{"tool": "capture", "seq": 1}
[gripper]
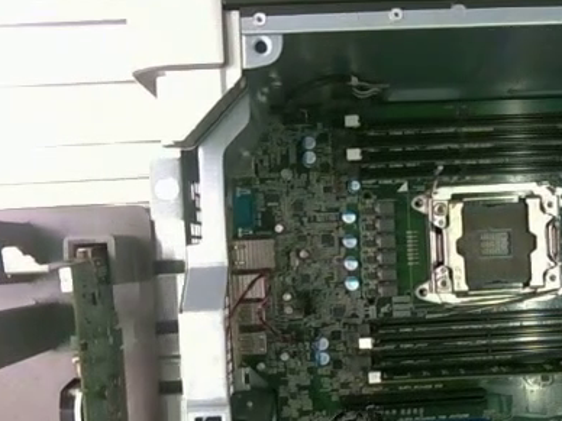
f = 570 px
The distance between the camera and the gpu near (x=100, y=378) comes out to 12.4 inches.
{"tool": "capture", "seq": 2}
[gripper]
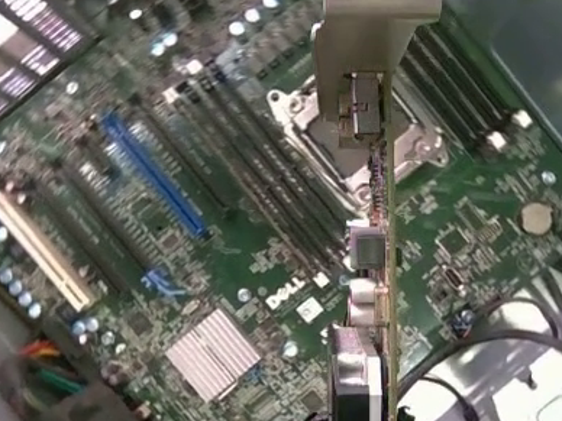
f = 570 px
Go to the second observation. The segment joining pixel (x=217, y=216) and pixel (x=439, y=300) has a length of 5.8 inches.
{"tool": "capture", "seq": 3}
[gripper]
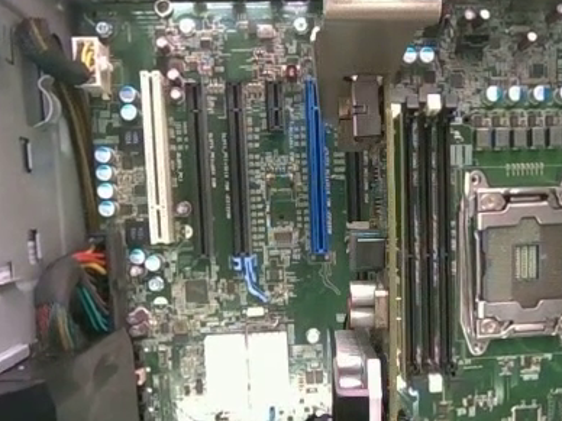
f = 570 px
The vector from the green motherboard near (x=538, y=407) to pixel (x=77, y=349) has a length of 9.8 inches.
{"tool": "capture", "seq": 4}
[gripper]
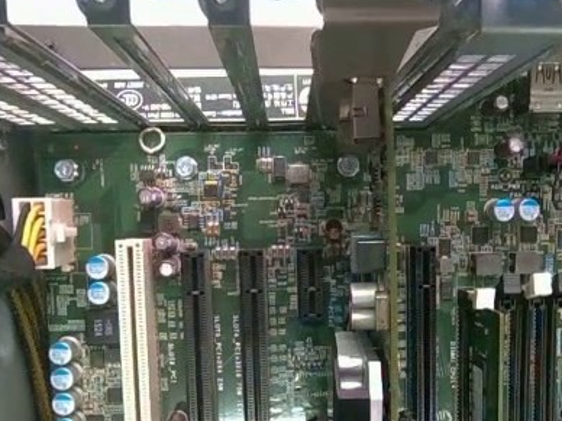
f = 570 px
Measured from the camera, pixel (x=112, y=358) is 8.2 inches away.
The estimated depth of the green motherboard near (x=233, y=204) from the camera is 8.3 inches.
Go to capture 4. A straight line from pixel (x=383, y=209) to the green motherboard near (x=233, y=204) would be 2.1 inches long.
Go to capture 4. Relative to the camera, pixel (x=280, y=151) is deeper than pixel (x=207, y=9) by 4.3 inches.
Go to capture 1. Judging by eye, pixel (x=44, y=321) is 14.3 inches from the camera.
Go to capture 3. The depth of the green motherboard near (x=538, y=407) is 12.1 inches.
